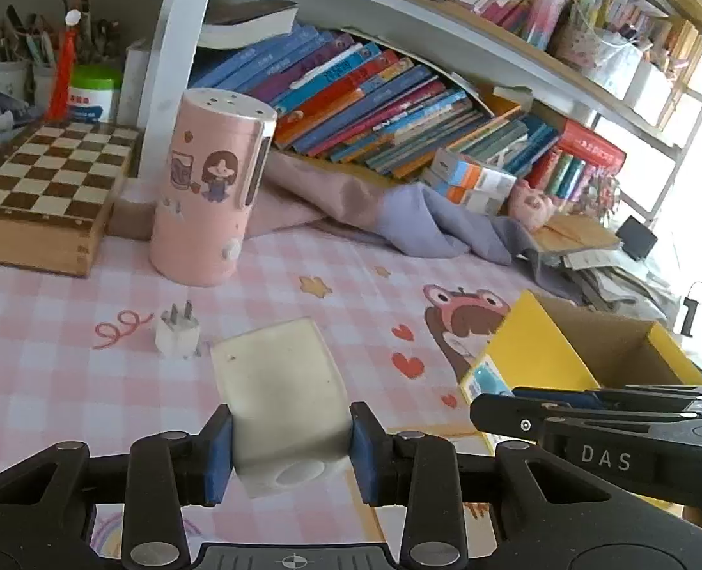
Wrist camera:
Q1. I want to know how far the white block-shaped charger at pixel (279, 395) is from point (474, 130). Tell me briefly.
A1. Estimated: 70.4 cm.

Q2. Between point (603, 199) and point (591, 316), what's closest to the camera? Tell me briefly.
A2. Point (591, 316), I think.

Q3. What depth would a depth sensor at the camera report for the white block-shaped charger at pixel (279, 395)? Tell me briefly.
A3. It's 13.3 cm away.

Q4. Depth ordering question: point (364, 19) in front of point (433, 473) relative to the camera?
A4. no

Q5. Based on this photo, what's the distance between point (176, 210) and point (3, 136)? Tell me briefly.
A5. About 35.9 cm, straight-line.

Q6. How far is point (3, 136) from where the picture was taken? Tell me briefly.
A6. It's roughly 49.4 cm from the lens.

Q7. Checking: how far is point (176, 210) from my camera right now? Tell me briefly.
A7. Estimated at 38.2 cm.

